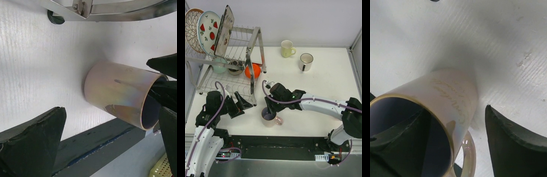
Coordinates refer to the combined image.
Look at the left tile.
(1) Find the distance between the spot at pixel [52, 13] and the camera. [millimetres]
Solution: That's 208 millimetres.
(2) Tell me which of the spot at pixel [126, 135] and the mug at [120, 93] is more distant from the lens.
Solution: It would be the spot at pixel [126, 135].
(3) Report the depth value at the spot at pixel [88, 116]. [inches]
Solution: Looks like 12.5 inches.
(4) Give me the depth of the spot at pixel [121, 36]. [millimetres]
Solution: 317 millimetres.
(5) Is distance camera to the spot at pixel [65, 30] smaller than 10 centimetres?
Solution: No.
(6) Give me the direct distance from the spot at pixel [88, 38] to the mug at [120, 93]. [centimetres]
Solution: 10.2 centimetres or so.
